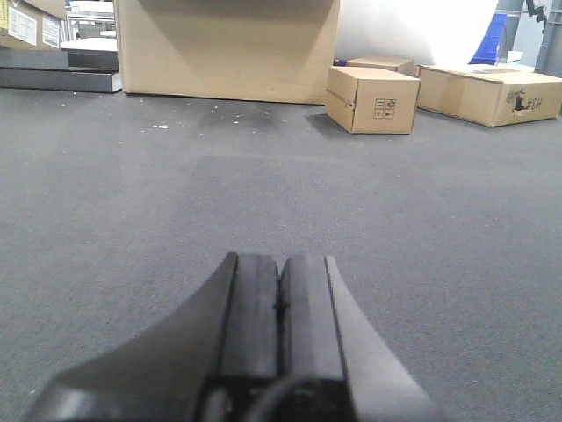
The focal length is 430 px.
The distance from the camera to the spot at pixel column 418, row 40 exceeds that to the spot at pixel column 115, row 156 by 0.425 meters.
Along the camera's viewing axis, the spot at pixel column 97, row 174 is 0.522 meters out.
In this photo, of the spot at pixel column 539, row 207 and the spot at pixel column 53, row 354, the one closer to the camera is the spot at pixel column 53, row 354.
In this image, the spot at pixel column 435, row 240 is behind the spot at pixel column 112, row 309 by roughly 0.117 meters.
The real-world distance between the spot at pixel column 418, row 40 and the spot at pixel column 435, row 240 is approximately 0.726 meters.
